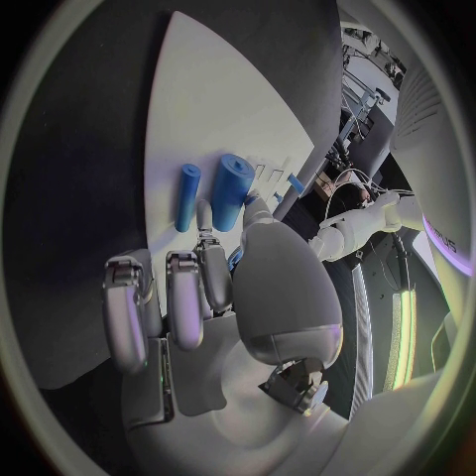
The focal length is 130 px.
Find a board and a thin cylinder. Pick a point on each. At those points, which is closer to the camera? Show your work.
Board: pixel (197, 110), depth ≈ 6.8 cm
Thin cylinder: pixel (188, 196), depth ≈ 9.5 cm
Depths: 6.8 < 9.5
Answer: board
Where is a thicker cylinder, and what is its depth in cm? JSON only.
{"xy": [231, 191], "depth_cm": 10.9}
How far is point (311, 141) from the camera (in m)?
0.256
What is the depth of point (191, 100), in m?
0.061
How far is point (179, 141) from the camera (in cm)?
7.4
